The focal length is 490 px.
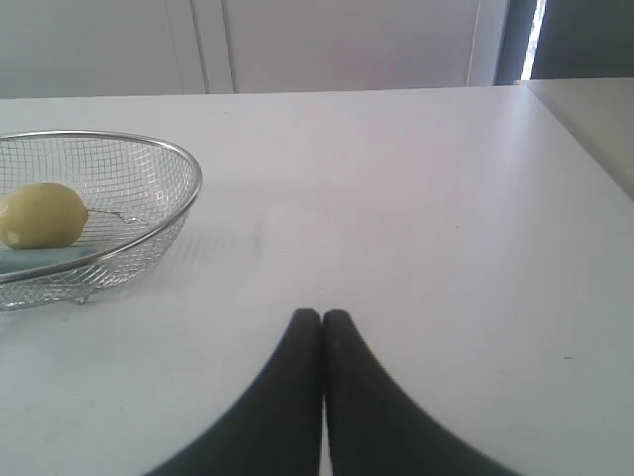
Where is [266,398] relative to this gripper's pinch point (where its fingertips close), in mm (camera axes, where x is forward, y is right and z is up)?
(-40, -10, 4)

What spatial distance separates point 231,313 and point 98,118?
0.414 m

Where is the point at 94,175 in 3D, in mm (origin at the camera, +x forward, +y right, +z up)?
(471, -212, 41)

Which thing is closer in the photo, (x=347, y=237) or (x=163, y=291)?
(x=163, y=291)

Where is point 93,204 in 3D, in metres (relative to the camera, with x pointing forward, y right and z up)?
(0.456, -0.206, 0.012)

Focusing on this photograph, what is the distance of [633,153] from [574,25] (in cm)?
50.2

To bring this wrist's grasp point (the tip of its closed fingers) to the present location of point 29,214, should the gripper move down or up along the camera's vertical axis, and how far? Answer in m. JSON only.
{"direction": "up", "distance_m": 0.036}

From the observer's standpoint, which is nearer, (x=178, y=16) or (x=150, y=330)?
(x=150, y=330)

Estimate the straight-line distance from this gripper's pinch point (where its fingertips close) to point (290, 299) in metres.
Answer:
0.233

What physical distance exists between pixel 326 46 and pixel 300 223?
70.5 centimetres

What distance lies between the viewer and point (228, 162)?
53.0 cm

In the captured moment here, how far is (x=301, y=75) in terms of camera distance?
107.1 centimetres

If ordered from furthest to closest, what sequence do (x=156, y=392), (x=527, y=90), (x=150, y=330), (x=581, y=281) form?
(x=527, y=90) → (x=581, y=281) → (x=150, y=330) → (x=156, y=392)

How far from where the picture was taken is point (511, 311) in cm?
33.9

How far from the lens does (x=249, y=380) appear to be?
29.4cm

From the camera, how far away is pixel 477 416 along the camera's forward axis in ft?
0.896

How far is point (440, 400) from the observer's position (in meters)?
0.281

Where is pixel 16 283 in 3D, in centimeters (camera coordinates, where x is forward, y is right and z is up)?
(29.6, -17.9, -3.9)

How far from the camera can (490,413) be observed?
0.274 m

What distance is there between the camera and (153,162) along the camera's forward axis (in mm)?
438

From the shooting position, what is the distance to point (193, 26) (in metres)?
1.044

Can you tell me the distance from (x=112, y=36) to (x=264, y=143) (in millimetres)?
691

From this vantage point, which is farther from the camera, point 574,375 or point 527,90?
point 527,90

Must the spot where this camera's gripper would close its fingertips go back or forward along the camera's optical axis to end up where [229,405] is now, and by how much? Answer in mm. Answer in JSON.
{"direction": "forward", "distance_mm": 160}

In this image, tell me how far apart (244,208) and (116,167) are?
0.130 metres

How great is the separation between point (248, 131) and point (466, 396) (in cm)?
41.2

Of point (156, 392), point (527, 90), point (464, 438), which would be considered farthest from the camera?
point (527, 90)
